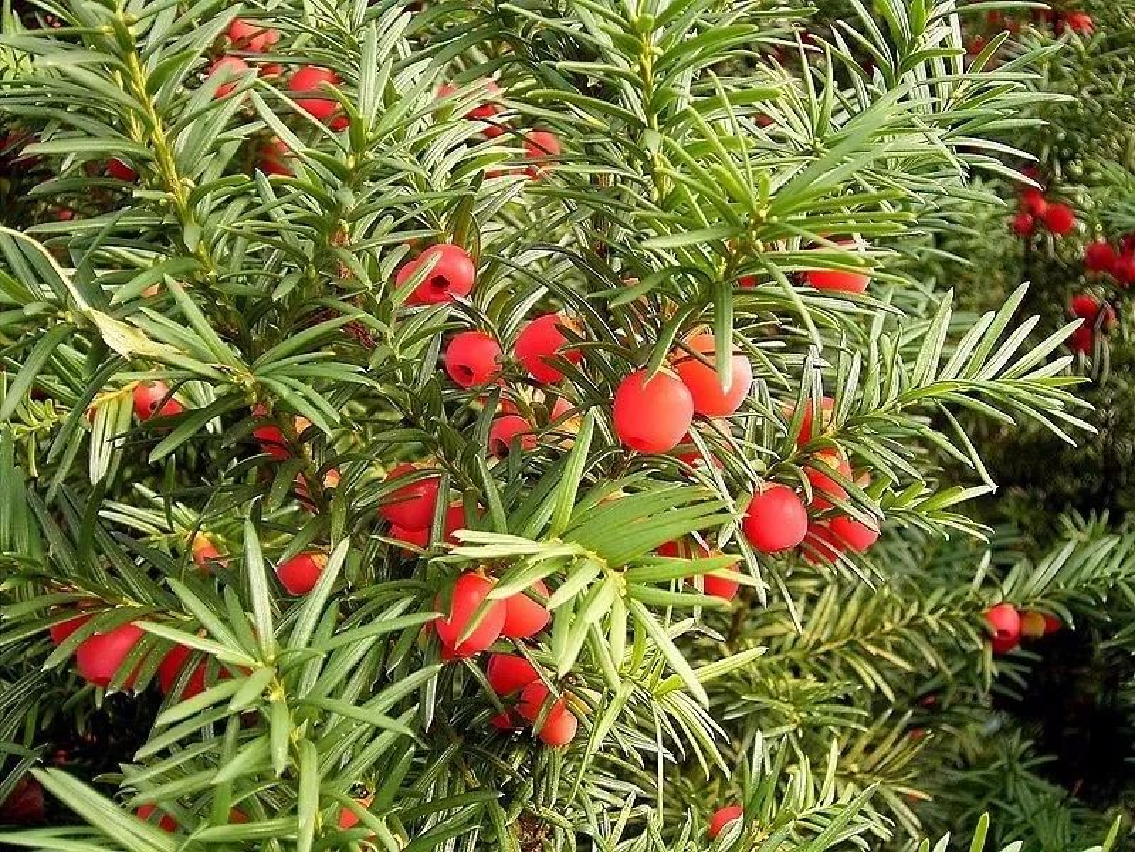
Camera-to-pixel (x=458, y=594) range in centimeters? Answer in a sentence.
Pixel (x=458, y=594) appears at a camera distance of 21.0 cm.
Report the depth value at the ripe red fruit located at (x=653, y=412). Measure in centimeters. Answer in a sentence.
Along the camera's viewing axis, the ripe red fruit located at (x=653, y=412) is 20.8 cm out.
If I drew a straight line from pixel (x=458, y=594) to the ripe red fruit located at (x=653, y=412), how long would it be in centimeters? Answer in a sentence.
A straight line from pixel (x=458, y=594) to the ripe red fruit located at (x=653, y=412) would be 3.6 cm long.
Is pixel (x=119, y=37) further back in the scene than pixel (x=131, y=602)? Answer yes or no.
No.
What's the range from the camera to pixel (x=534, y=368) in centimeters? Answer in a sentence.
From the viewpoint of this photo, pixel (x=534, y=368) is 23.6 cm away.
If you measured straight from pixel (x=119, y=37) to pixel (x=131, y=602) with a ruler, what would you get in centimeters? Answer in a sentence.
The segment joining pixel (x=119, y=37) and pixel (x=131, y=602) has a length of 8.3 cm.
